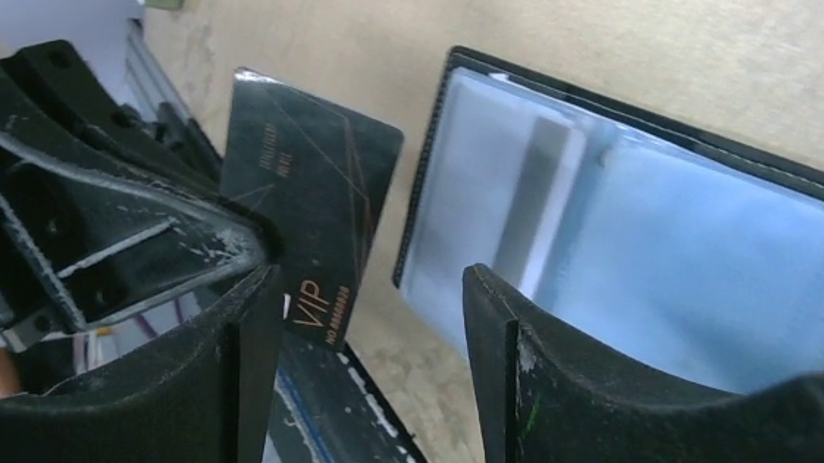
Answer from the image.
Input: Is the black card at (310,162) positioned to the left or right of the gripper in this frame?
Output: left
Input: how far till the fingertips are even with the black card at (310,162)
Answer in cm. Round it.
Output: 4cm
